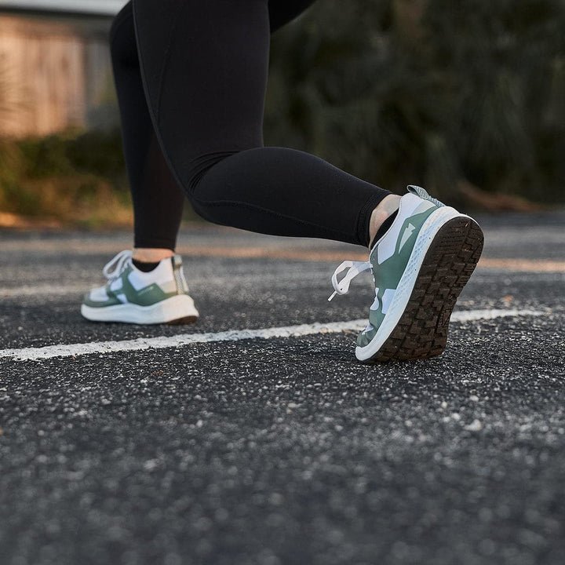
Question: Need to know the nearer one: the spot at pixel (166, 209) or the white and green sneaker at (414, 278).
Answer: The white and green sneaker at (414, 278).

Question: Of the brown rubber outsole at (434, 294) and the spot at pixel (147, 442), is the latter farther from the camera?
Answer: No.

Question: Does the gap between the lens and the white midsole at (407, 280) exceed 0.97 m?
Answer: Yes.

